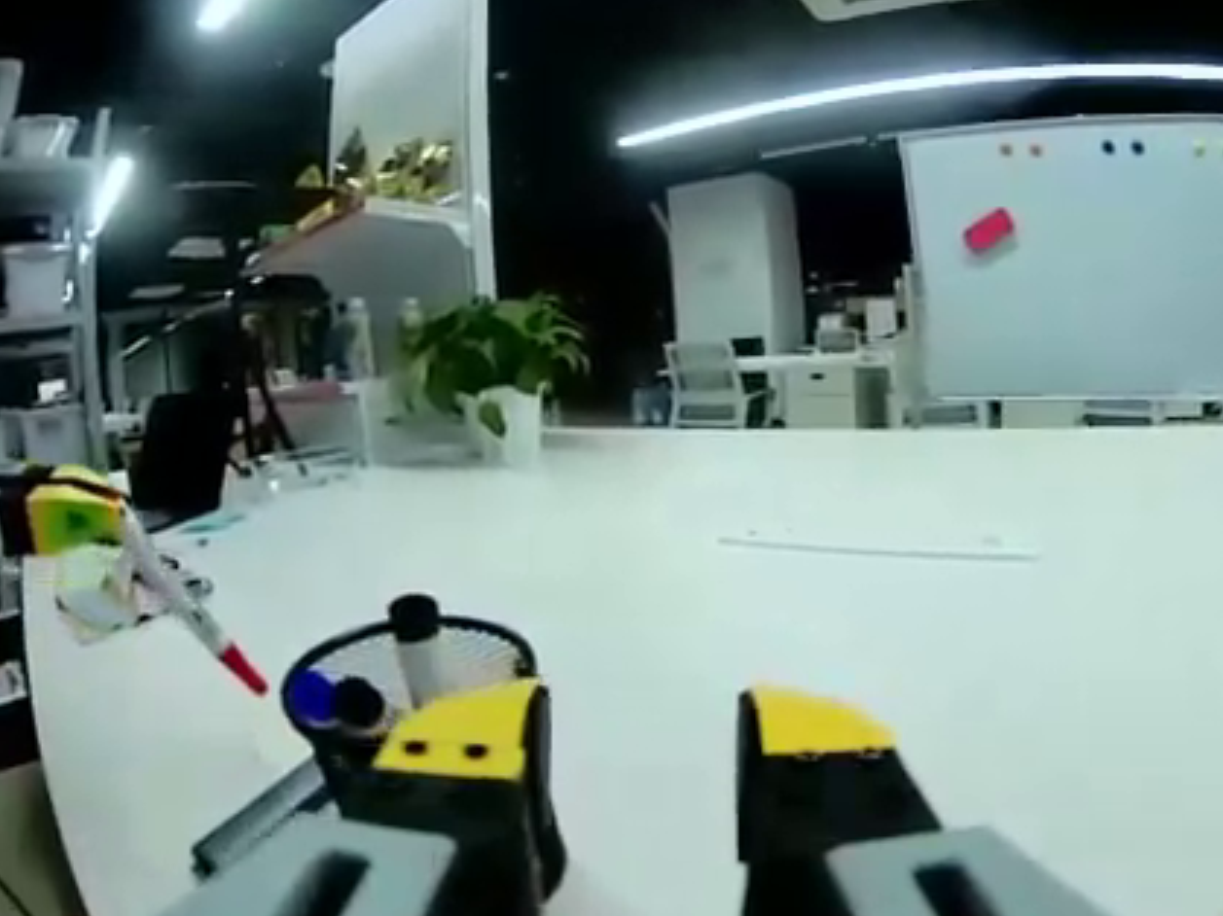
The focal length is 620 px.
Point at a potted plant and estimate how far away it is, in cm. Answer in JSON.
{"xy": [488, 357], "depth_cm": 101.3}
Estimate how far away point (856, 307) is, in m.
5.864
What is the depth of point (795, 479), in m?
0.789
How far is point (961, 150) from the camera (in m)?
1.122
